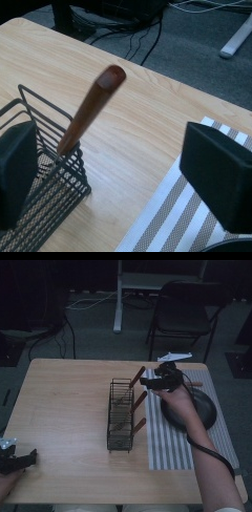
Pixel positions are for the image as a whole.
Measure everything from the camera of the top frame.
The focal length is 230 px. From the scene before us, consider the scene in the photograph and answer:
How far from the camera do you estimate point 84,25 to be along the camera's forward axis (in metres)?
1.600

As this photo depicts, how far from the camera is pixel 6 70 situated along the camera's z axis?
41.2cm

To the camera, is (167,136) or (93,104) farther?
(167,136)

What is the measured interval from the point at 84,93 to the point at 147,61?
3.627ft

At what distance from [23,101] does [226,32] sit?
1.691m

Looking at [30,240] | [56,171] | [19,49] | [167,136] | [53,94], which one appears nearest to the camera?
[56,171]

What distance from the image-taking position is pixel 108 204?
0.274 metres

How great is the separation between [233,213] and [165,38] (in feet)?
5.311

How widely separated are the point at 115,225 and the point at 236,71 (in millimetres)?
1337

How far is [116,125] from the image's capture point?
346 mm

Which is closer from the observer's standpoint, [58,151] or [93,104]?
[93,104]

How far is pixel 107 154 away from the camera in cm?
31.4

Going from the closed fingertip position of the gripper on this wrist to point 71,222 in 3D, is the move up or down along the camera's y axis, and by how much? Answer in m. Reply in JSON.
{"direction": "down", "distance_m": 0.105}

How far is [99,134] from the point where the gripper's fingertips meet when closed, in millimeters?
223

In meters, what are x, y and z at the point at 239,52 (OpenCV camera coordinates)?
(0.667, -0.442, 1.488)

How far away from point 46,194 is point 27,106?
0.129 meters

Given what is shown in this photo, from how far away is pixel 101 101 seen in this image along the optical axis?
0.346ft

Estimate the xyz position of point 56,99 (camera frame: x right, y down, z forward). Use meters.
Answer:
(-0.118, -0.045, 0.373)

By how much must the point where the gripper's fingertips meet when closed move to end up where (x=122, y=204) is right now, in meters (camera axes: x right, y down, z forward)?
(0.006, 0.087, 0.163)

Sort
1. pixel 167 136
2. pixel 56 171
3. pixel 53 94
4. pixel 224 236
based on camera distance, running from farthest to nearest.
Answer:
pixel 53 94, pixel 167 136, pixel 224 236, pixel 56 171

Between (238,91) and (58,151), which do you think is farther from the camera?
(238,91)

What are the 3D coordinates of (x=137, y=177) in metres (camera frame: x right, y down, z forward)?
(0.014, 0.066, 0.297)

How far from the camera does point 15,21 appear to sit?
1.720ft

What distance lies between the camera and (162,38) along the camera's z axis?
61.54 inches

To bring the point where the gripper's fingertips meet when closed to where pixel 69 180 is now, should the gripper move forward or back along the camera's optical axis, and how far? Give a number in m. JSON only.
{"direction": "forward", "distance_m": 0.157}

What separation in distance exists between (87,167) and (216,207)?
0.233 m

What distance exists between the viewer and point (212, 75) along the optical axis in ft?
4.446
